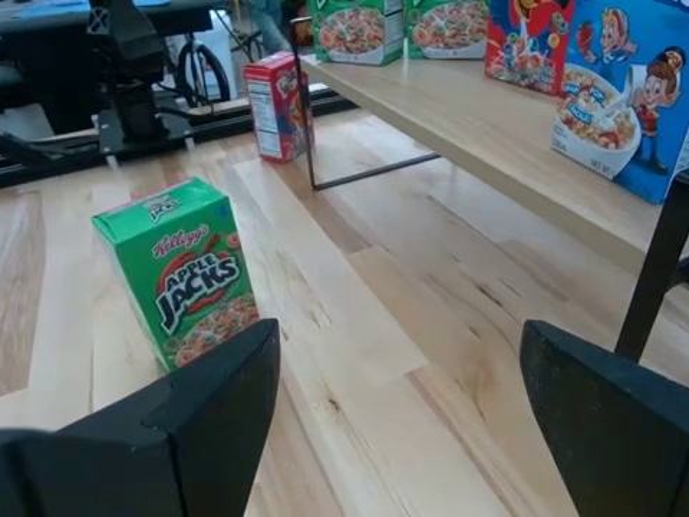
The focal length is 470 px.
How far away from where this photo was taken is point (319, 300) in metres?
0.388

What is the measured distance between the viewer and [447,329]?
0.349 m

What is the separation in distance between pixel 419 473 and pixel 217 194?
0.205m

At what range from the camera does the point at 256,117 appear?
60.0 centimetres

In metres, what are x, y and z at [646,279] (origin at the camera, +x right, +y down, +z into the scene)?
(0.115, 0.008, 0.171)

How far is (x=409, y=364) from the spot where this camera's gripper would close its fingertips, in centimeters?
22.5

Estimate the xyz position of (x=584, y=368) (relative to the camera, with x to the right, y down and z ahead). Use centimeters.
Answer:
(4.2, 1.9, 7.8)

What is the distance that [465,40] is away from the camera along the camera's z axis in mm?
402

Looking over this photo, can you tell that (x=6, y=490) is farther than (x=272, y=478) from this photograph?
No

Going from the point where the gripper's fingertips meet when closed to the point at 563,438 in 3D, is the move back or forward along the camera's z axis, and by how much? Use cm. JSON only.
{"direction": "back", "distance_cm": 2.3}

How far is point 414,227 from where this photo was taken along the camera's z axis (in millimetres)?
466

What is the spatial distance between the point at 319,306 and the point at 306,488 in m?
0.154

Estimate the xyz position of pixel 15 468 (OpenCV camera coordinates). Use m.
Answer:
(-0.025, 0.016, 0.036)

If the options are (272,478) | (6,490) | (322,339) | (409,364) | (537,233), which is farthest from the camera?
(537,233)

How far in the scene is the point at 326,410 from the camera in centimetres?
30.0

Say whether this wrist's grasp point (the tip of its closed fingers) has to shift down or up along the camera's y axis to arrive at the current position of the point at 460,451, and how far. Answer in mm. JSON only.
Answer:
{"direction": "down", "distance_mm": 94}

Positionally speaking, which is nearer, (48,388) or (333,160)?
(48,388)

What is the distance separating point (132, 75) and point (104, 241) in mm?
441

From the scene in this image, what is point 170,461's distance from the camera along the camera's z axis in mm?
58

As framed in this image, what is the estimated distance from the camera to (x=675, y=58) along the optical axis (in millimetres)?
167

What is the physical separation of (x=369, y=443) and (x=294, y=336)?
10.7 cm

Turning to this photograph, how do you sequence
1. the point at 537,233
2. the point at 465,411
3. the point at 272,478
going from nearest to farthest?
the point at 272,478, the point at 465,411, the point at 537,233

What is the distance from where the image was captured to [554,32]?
296 millimetres

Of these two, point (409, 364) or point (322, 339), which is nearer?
point (409, 364)

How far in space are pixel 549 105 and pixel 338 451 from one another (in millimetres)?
257

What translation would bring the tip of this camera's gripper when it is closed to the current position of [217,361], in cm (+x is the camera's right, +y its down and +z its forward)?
(-3.6, -0.2, -2.8)

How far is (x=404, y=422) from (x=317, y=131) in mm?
516
